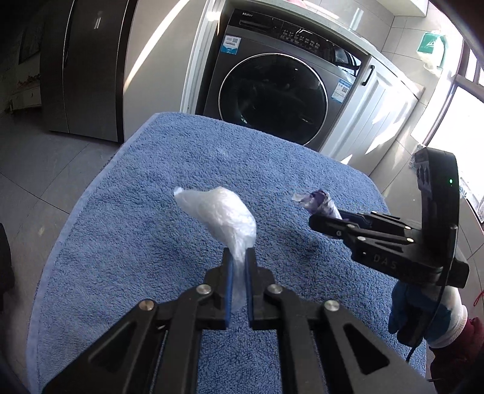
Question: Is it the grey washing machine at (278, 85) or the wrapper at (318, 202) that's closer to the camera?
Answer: the wrapper

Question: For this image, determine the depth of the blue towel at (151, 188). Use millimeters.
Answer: ~208mm

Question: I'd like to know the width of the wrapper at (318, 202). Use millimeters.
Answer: ~26mm

